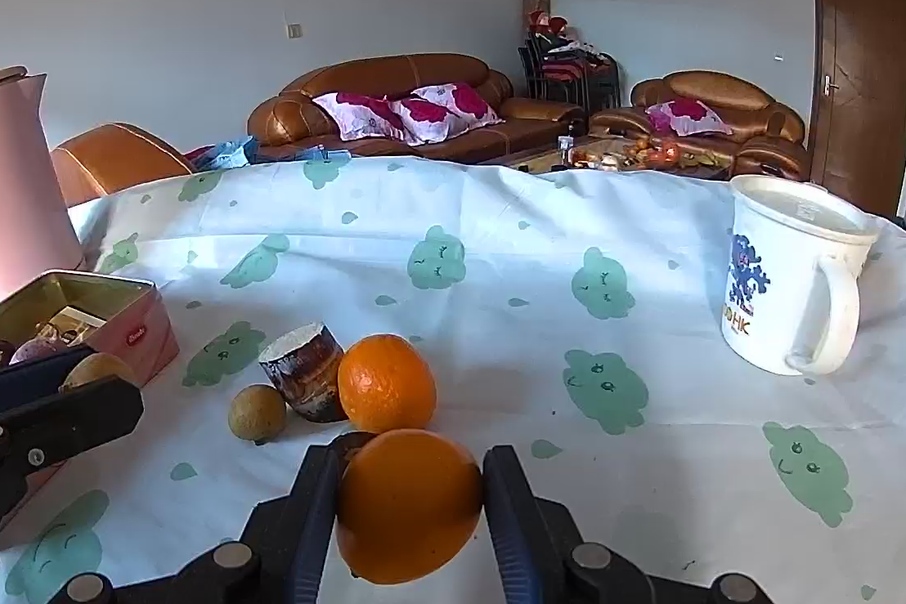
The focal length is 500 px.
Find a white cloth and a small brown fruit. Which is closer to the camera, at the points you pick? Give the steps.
White cloth: at (565, 275), depth: about 34.3 cm
Small brown fruit: at (256, 411), depth: about 21.8 cm
Depths: 21.8 < 34.3
Closer: small brown fruit
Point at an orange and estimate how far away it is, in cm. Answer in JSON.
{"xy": [407, 505], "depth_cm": 10.6}
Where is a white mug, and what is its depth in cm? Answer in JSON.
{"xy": [790, 283], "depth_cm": 20.6}
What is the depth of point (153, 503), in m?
0.193
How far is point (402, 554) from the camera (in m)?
0.107
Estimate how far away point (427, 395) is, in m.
0.207
